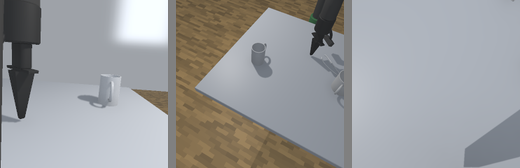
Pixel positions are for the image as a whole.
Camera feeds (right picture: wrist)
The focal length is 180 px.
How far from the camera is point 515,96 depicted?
0.258 feet

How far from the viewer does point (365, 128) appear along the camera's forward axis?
0.280 ft

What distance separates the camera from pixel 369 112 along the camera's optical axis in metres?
0.082

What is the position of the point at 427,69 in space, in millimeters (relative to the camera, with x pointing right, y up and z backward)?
(-4, 6, -74)

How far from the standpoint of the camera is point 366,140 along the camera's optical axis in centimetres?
8.8

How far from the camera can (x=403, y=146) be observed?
8.9 cm

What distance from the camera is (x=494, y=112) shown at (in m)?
0.082

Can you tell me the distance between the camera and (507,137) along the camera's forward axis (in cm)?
8.7

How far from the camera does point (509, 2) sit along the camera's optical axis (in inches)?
2.53

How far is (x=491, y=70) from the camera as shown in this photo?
7.4 cm
